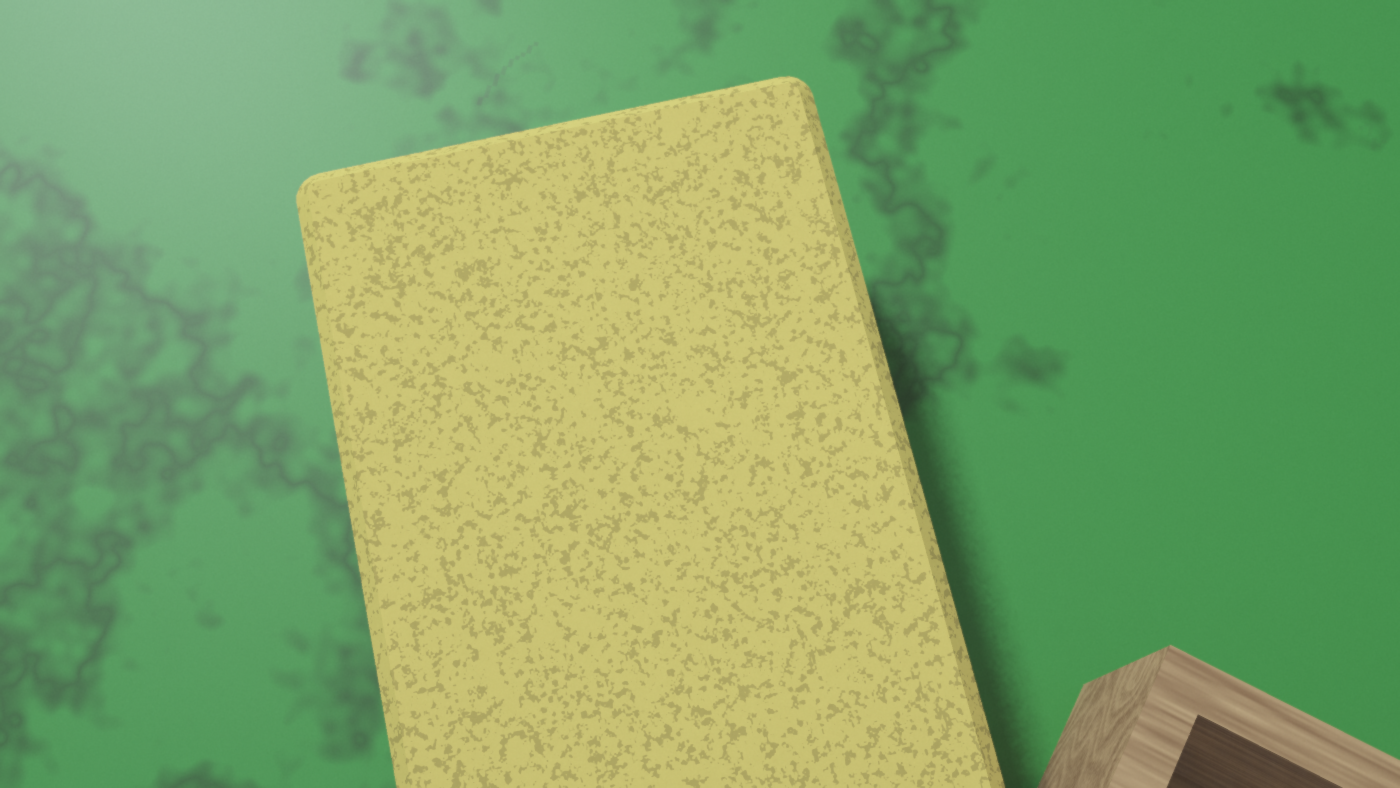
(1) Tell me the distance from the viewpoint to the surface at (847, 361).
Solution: 19.9 cm
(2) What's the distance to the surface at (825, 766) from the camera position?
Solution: 18.5 cm
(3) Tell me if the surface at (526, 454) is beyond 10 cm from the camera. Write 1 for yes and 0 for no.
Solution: 1
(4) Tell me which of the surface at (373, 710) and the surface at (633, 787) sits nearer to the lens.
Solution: the surface at (633, 787)
